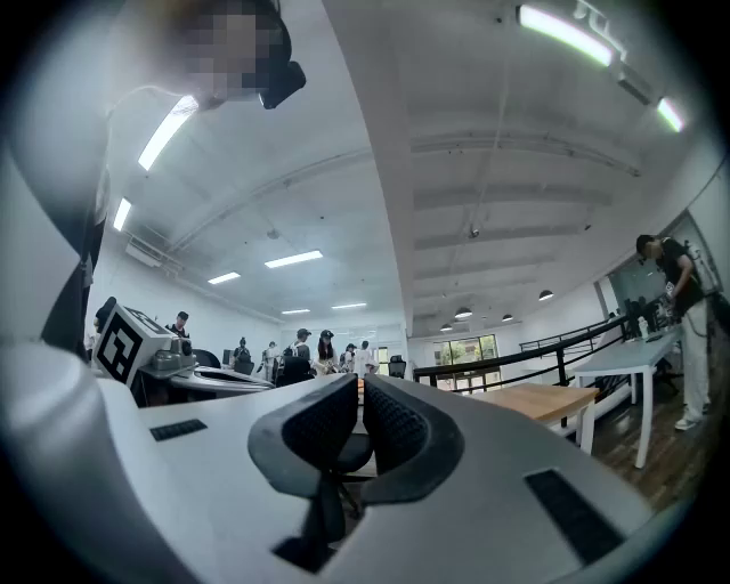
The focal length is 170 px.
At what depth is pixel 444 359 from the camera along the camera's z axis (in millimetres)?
7259

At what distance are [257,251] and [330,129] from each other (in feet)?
12.31

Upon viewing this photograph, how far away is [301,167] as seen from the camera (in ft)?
6.99

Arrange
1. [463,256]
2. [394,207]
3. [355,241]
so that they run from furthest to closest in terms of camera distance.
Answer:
[463,256]
[355,241]
[394,207]

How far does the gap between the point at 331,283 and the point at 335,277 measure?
19.51 inches

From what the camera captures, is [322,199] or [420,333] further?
[420,333]

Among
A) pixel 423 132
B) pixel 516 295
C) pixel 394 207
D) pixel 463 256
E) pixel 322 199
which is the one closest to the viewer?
pixel 394 207

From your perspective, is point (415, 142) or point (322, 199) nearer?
point (415, 142)

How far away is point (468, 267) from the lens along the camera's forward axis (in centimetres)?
548.2

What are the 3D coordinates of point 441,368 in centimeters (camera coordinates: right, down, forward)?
(77.5, 80.1, 151.1)

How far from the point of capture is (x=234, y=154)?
1.73 m

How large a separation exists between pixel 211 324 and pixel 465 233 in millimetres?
8347

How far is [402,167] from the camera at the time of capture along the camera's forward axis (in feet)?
3.13

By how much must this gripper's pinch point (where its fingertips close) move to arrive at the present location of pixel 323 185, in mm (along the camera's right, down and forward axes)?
(-695, -1854, 2594)

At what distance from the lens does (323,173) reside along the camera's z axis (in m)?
2.27

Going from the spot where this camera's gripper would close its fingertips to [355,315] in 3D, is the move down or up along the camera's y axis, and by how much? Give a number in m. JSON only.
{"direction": "down", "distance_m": 1.112}

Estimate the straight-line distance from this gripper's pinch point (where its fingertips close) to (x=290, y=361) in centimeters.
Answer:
158.2

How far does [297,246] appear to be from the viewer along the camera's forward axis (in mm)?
4266

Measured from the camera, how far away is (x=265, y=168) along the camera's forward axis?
2052 millimetres

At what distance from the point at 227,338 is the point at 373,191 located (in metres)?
6.68

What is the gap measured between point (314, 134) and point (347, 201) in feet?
4.66

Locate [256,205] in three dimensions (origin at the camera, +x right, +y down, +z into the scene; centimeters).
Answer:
(-213.8, -163.8, 289.5)

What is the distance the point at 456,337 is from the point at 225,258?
9.69m

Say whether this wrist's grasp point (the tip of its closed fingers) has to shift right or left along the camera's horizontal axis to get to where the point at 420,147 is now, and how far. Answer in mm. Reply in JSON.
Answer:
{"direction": "right", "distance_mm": 772}

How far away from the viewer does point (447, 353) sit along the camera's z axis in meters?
7.33

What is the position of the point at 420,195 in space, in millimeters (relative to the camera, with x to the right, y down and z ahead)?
(1090, -1772, 2961)

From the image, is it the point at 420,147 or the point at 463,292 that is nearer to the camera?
the point at 420,147
